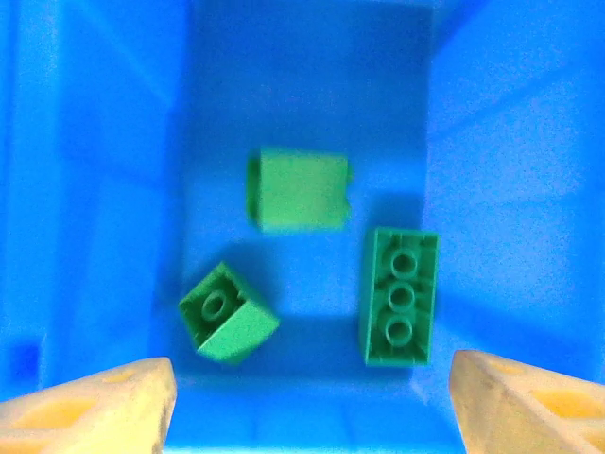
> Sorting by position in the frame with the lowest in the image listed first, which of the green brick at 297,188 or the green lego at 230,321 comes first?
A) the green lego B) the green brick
A
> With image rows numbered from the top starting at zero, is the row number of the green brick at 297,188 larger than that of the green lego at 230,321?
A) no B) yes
A
